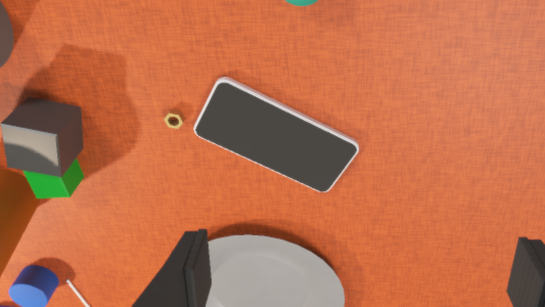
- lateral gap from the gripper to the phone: left 2.2 in
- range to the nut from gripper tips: 16.0 in
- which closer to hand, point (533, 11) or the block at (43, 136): point (533, 11)
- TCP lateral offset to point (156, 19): left 6.1 in
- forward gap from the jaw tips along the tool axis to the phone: 13.6 in
